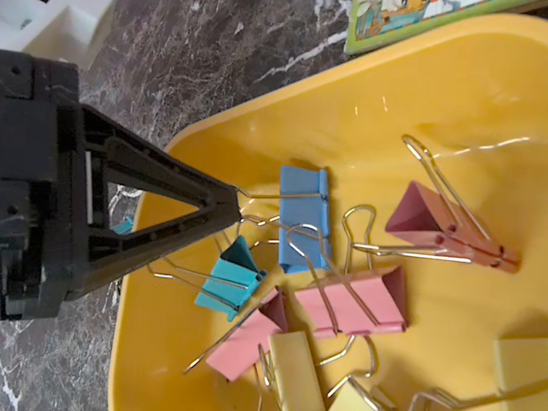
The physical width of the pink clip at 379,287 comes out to 2.7 cm.
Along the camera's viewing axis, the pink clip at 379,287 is 21.1 cm out.
